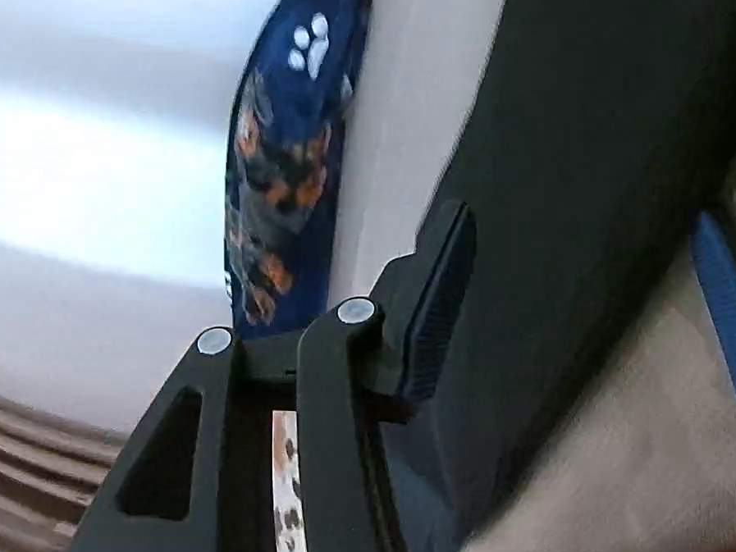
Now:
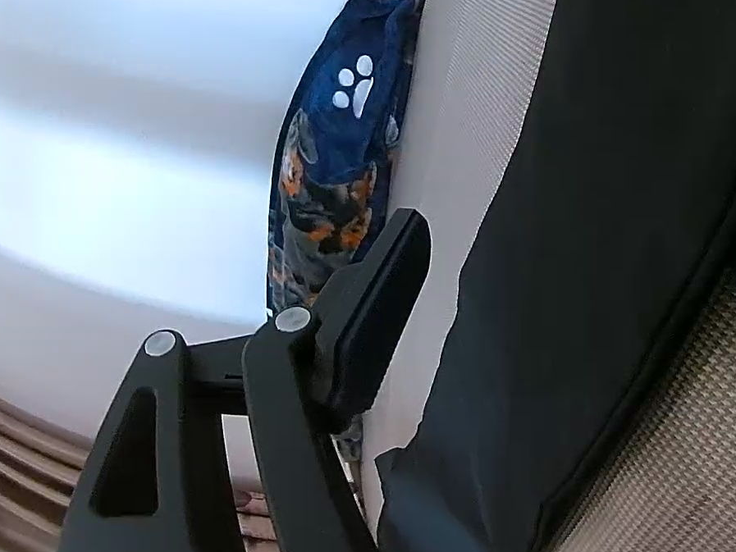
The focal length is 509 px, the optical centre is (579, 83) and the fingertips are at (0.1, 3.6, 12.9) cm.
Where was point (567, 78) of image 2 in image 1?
[524, 45]
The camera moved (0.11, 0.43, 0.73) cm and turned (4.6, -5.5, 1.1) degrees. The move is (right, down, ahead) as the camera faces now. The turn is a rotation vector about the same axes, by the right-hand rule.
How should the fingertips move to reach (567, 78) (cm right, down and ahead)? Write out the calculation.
Same point in image 1: (524, 45)
Lens distortion: small
With the camera's turn undone = (524, 45) rotated by (-4.6, 5.5, -1.1) degrees = (573, 87)
Disparity in y = 87 - 78 = 9 px, too small to triangulate
Estimated depth ≈ 17.6 cm
Right of the camera = (x - centre x) * depth / focal length = (567 - 579) * 17.6 / 509 = -0.4 cm
Down from the camera = (y - centre y) * depth / focal length = (78 - 83) * 17.6 / 509 = -0.2 cm
From the fingertips = (right, down, depth) - fingertips = (-0.4, -0.2, 17.6) - (0.1, 3.6, 12.9) = (-0.5, -3.8, 4.7) cm
Between the fingers? no
